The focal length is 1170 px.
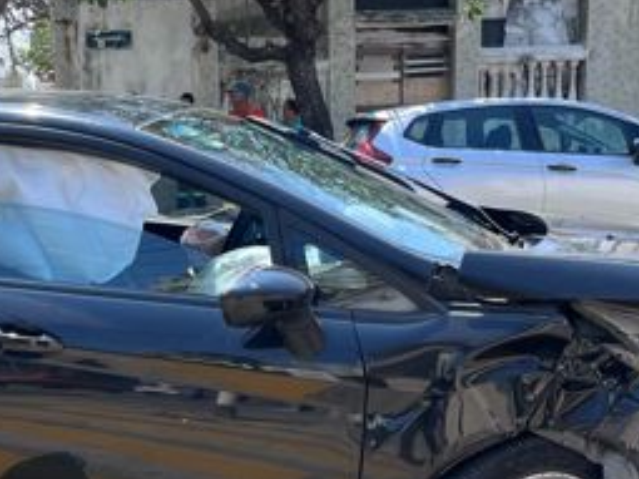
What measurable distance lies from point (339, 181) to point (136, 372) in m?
1.05

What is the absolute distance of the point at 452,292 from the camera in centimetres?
329

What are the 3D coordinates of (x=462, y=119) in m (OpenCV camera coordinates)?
(1.28, -1.07, 11.03)

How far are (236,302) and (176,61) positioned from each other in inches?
605

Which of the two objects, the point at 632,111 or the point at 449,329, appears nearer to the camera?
the point at 449,329

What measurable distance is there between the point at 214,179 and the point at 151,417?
73 centimetres

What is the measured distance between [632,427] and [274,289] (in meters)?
1.05

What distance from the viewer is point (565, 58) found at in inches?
715

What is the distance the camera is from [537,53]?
59.4 feet

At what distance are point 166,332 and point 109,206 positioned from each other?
538mm

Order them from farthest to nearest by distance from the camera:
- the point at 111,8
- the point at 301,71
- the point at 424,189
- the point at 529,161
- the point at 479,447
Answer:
the point at 111,8, the point at 301,71, the point at 529,161, the point at 424,189, the point at 479,447

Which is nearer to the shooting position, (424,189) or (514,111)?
(424,189)

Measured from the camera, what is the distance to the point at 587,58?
59.5ft

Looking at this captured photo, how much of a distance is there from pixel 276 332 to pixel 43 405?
70 cm

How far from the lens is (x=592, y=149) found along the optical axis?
36.6 ft

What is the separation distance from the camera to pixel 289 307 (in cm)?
316

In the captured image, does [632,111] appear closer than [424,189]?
No

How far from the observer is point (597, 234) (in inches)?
169

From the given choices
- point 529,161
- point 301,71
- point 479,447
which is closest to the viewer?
point 479,447

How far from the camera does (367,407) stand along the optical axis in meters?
3.19

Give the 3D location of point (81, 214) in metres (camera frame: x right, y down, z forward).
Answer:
(-0.73, -0.08, 3.56)

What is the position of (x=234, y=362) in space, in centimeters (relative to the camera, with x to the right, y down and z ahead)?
(-23, 34, 321)

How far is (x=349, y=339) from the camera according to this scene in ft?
10.6
